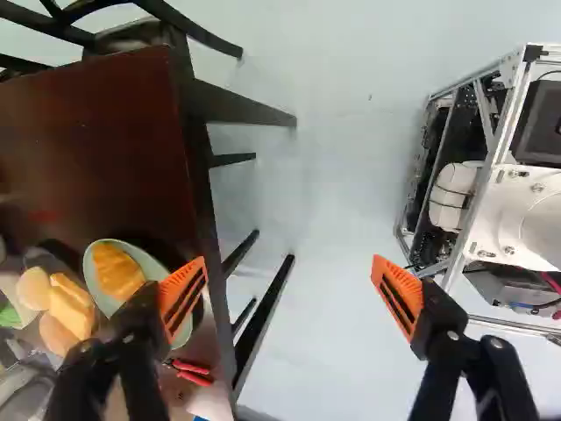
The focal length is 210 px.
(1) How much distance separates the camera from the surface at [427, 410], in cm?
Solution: Its depth is about 7.5 centimetres.
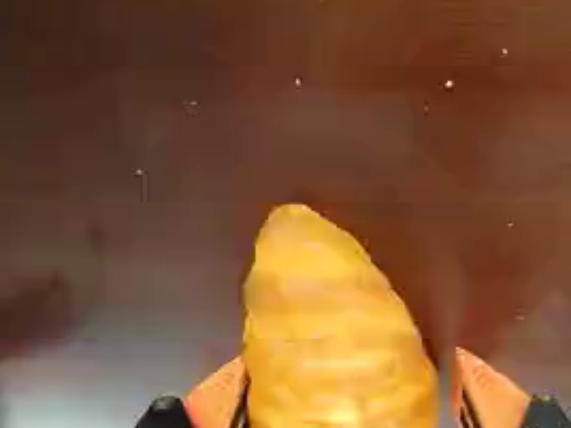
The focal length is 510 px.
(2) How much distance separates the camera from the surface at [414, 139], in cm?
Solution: Its depth is about 16.2 centimetres.
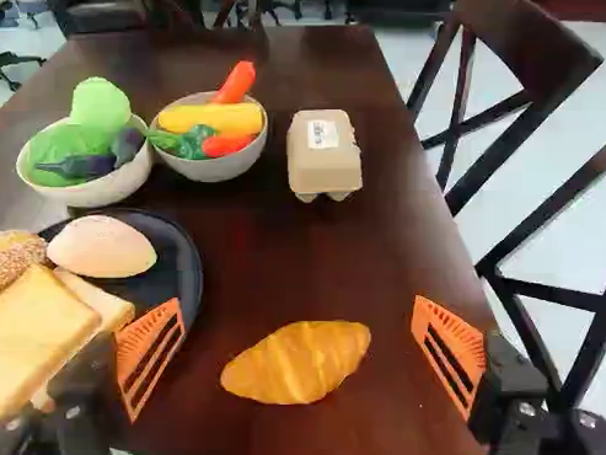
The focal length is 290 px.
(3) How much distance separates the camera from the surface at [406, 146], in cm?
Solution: Its depth is about 48.8 centimetres.
